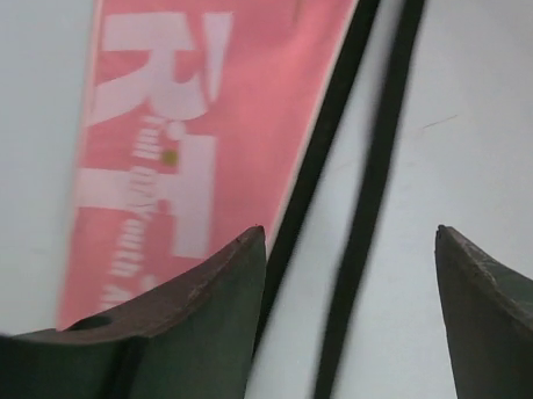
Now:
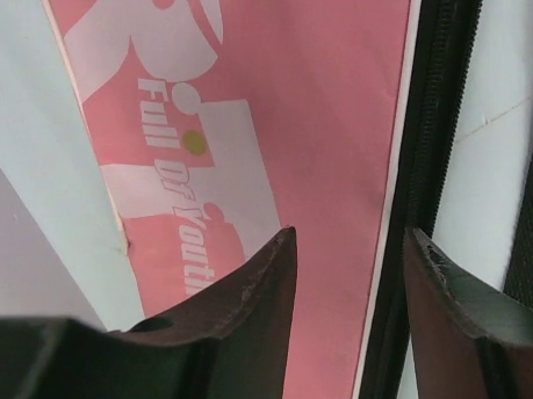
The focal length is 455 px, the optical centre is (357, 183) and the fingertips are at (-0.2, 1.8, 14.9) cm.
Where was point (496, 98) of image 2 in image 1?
[343, 157]
